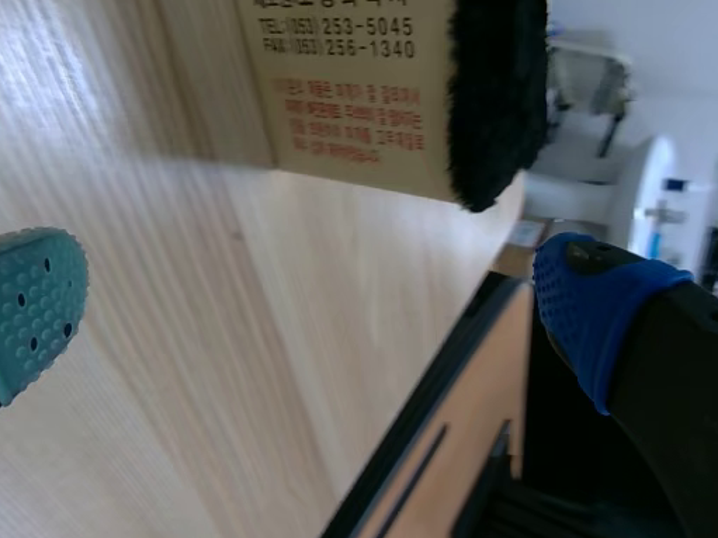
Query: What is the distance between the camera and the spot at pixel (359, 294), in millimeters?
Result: 368 mm
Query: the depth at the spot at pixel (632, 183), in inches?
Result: 81.4 in
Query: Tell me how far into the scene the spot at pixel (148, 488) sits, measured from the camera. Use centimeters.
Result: 25.6 cm
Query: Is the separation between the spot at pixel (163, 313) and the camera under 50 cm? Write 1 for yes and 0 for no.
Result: 1
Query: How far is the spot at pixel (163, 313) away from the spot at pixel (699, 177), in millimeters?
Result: 2582 mm
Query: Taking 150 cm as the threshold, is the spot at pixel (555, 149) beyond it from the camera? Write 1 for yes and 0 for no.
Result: 1
